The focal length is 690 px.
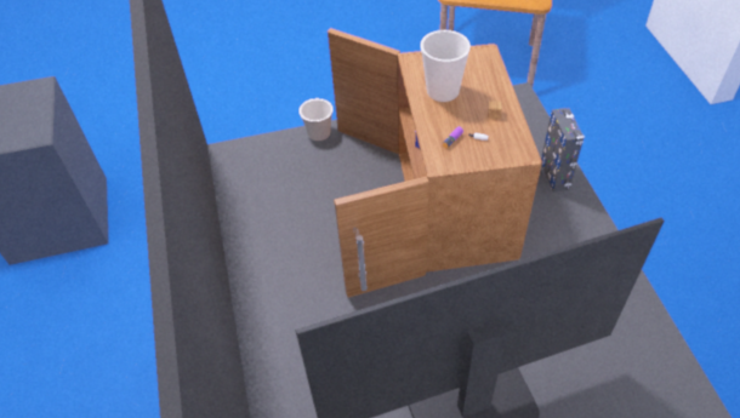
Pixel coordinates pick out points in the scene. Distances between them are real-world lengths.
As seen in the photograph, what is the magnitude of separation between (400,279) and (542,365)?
0.328m

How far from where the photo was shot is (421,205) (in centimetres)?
124.8

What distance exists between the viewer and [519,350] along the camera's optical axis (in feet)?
3.783

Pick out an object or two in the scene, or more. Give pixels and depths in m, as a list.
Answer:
- cup (317, 113): 1.703 m
- box (561, 149): 1.472 m
- monitor (471, 342): 1.026 m

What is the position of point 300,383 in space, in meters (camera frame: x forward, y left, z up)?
(1.291, 0.129, -0.325)

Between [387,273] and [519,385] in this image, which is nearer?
[519,385]

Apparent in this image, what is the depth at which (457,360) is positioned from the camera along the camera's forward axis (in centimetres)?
110.1

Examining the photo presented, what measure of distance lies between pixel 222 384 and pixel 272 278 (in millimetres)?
467

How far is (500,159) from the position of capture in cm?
123.1

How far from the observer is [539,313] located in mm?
1069

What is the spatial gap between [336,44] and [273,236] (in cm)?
43.6

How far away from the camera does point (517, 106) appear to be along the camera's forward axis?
51.92 inches

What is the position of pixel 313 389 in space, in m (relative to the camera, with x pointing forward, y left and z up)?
(1.013, 0.082, -0.264)

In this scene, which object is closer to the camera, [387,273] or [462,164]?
[462,164]

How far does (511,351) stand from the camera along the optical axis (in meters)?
1.145

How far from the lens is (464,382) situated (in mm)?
1139

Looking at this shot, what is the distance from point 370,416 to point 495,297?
32.9 centimetres

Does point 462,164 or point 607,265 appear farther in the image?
point 462,164
